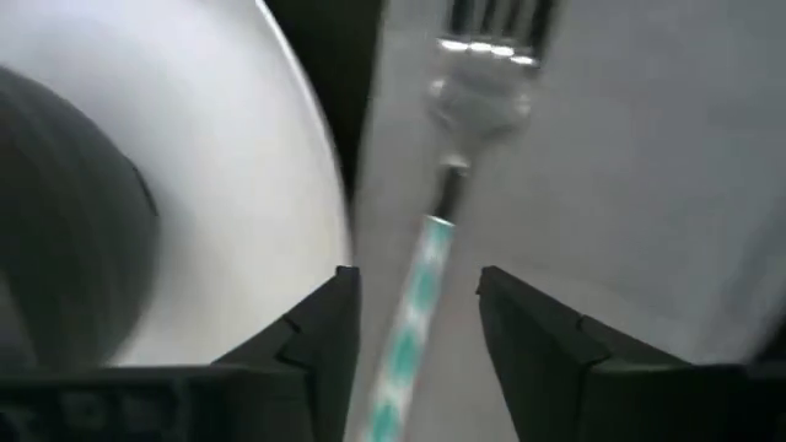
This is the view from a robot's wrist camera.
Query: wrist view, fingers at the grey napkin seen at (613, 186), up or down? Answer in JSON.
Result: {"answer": "up"}
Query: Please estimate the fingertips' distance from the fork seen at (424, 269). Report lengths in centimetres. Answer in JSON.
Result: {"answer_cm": 4}
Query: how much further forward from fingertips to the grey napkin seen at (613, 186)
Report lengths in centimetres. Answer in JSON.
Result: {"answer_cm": 2}
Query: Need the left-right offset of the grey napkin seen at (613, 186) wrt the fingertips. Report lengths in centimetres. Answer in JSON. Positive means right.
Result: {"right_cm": 5}
